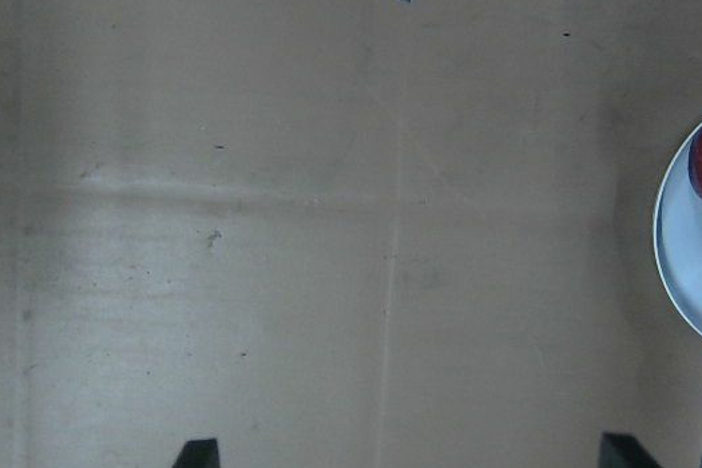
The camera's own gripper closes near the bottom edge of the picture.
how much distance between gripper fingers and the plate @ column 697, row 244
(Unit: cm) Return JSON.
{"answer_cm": 32.2}

